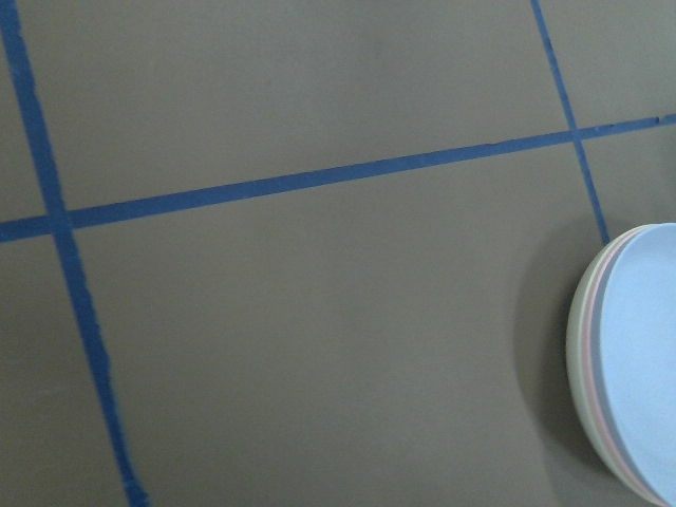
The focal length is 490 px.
(1) How much further away from here is the point at (560, 262) than the point at (190, 90)?
A. 8.4 centimeters
B. 4.4 centimeters
Solution: A
(2) Estimate depth: the pink plate near (586, 358).
A. 19.1 centimeters
B. 34.4 centimeters
Solution: B
(3) What's the depth to the point at (352, 30)?
A. 34.3 centimeters
B. 15.8 centimeters
Solution: A
